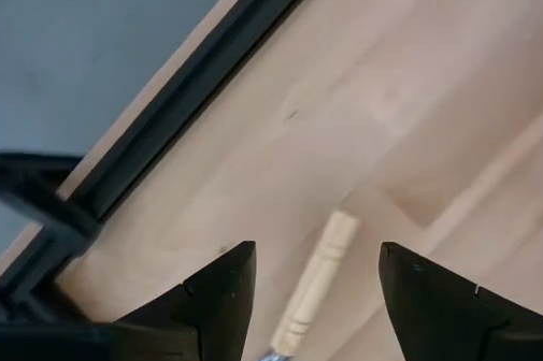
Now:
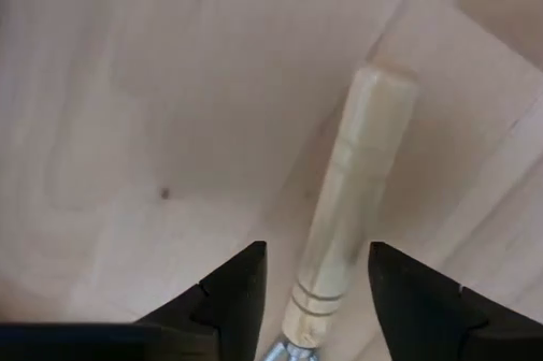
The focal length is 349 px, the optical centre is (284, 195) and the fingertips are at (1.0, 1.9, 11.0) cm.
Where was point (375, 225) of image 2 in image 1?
[333, 289]
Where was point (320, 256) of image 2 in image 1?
[301, 298]
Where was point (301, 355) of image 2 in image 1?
out of view
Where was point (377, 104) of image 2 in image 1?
[340, 226]
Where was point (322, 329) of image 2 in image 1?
[295, 343]
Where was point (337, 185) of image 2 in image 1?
[315, 261]
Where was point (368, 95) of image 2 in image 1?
[335, 223]
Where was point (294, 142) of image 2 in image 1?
[295, 238]
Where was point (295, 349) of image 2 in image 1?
[275, 357]
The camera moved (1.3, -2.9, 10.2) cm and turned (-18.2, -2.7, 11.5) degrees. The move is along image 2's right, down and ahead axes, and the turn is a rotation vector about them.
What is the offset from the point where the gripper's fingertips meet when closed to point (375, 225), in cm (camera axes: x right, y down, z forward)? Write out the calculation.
Same point in image 1: (333, 289)
Lens distortion: small
With the camera's turn undone = (333, 289) rotated by (18.2, 2.7, -11.5) degrees = (355, 164)
Disparity in y = 164 - 225 = -61 px
Pixels from centre = 164 - 195 = -31 px
Depth = (focal length * move down - pixels from centre * move ahead) / disparity = (349 * (-2.9) - (-31) * 10.2) / (-61) = (-1012.1 - (-316.2)) / (-61) = -695.9 / (-61) = 11.4 cm
Right of the camera = (x - centre x) * depth / focal length = (375 - 284) * 11.4 / 349 = 3.0 cm
Down from the camera = (y - centre y) * depth / focal length = (225 - 195) * 11.4 / 349 = 1.0 cm
From the fingertips = (right, down, depth) - fingertips = (3.0, 1.0, 11.4) - (1.0, 1.9, 11.0) = (2.0, -0.9, 0.4) cm
Would closing now pinch that exact spot? maybe
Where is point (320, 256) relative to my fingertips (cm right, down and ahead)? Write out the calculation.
Same point in image 1: (301, 298)
Lens distortion: small
With the camera's turn undone = (301, 298) rotated by (18.2, 2.7, -11.5) degrees = (325, 178)
Disparity in y = 178 - 256 = -78 px
Pixels from centre = 178 - 195 = -17 px
Depth = (focal length * move down - pixels from centre * move ahead) / disparity = (349 * (-2.9) - (-17) * 10.2) / (-78) = (-1012.1 - (-173.4)) / (-78) = -838.7 / (-78) = 10.8 cm
Right of the camera = (x - centre x) * depth / focal length = (320 - 284) * 10.8 / 349 = 1.1 cm
Down from the camera = (y - centre y) * depth / focal length = (256 - 195) * 10.8 / 349 = 1.9 cm
From the fingertips = (right, down, depth) - fingertips = (1.1, 1.9, 10.8) - (1.0, 1.9, 11.0) = (0.1, 0.0, -0.2) cm
Would closing now pinch that exact spot? yes
